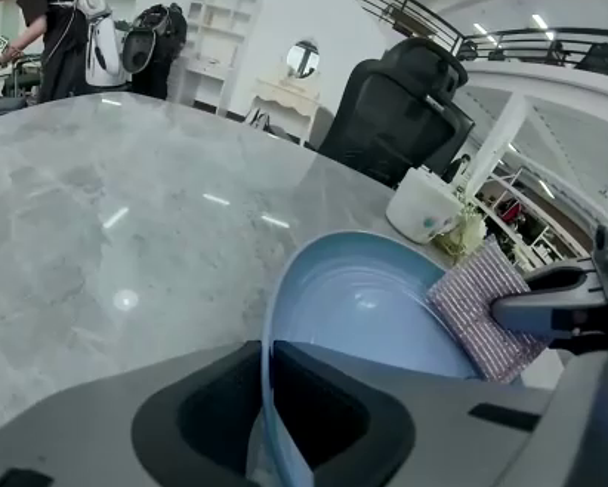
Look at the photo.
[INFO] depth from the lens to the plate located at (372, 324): 17.1 centimetres.
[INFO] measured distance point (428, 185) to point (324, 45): 343.2 centimetres.
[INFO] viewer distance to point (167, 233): 15.0 centimetres.
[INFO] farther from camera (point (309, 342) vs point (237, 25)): Point (237, 25).
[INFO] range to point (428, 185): 30.1 centimetres.
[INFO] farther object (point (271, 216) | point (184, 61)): Point (184, 61).
